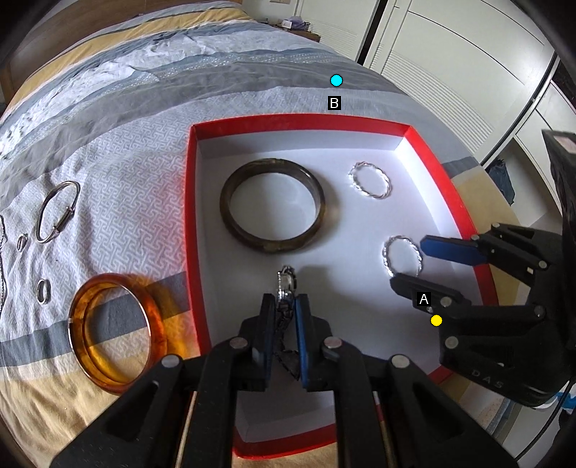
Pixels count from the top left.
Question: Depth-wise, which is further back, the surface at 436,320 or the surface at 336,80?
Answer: surface at 336,80

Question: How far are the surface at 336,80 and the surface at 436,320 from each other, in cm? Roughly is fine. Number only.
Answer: 36

